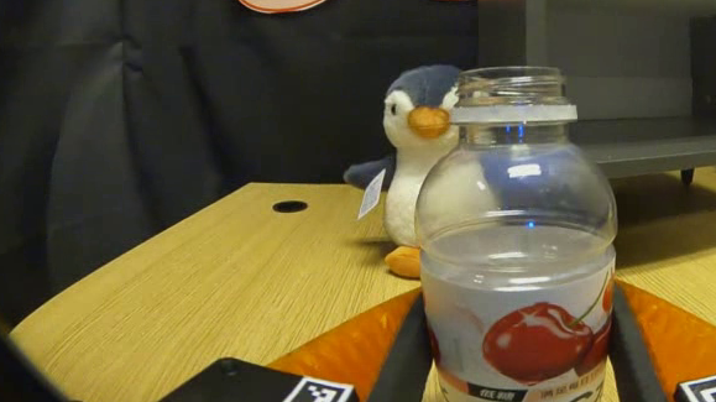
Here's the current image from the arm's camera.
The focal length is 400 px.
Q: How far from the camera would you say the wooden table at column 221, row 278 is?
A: 40.1 cm
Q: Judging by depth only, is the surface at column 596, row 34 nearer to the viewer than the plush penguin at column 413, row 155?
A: no
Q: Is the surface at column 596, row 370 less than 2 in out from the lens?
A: no
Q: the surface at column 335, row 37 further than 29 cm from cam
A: yes
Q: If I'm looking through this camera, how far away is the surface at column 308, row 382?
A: 9.4 cm
